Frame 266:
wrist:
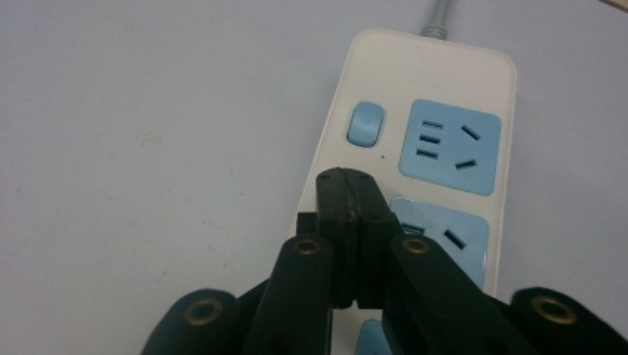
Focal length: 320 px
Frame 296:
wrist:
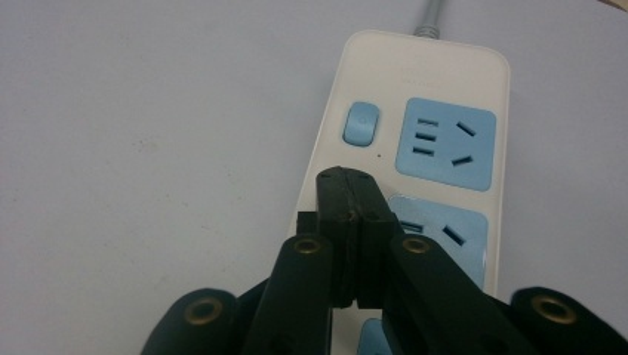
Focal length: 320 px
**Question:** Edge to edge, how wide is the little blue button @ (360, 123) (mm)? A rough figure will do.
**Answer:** about 11 mm

